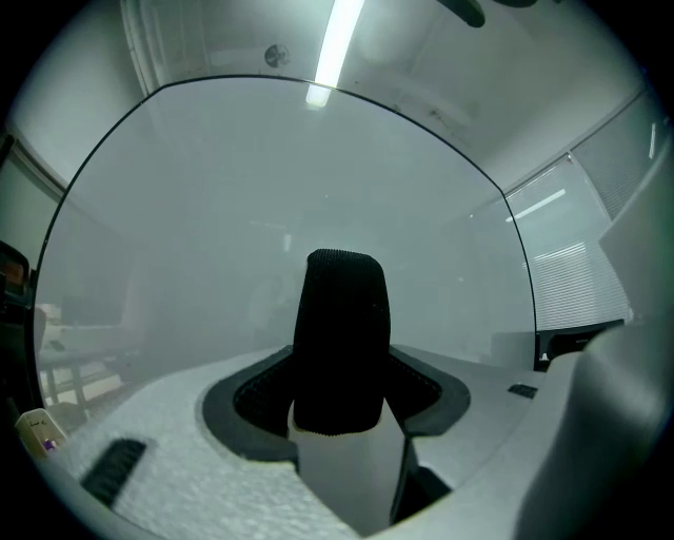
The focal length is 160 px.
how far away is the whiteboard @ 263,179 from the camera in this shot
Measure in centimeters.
12.6 cm
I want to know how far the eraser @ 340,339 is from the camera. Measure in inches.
3.1 in
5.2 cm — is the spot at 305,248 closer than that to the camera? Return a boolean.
False
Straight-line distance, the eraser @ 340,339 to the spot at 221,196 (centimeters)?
14.4 cm
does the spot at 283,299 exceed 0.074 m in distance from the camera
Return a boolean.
True
